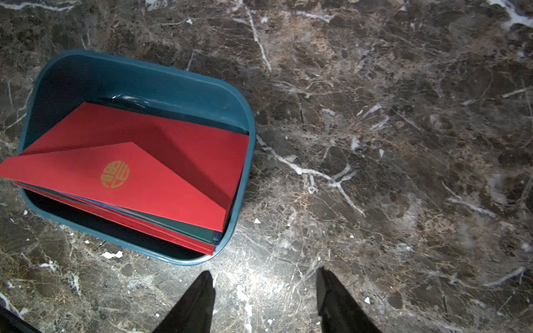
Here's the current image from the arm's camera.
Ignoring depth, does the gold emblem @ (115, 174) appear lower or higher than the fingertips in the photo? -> In the photo, the gold emblem @ (115, 174) appears higher than the fingertips.
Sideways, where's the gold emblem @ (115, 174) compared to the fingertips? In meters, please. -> Looks like 0.139 m left.
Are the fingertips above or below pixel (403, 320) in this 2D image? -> In the 2D image, the fingertips are above pixel (403, 320).
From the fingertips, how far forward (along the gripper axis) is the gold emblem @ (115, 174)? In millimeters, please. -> Looks like 90 mm.
